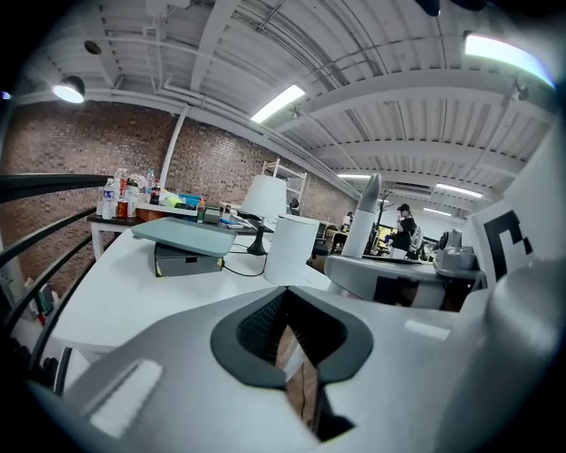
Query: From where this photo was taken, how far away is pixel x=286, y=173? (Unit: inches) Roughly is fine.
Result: 134 inches
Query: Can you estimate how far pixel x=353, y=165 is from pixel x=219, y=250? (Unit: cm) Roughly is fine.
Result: 504 centimetres
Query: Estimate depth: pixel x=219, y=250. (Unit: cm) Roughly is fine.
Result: 35 centimetres
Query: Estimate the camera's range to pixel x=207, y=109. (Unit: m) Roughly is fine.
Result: 2.08 metres
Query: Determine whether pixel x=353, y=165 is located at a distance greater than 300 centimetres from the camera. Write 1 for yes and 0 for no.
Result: 1
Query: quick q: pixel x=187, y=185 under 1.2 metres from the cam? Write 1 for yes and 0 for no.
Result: 0
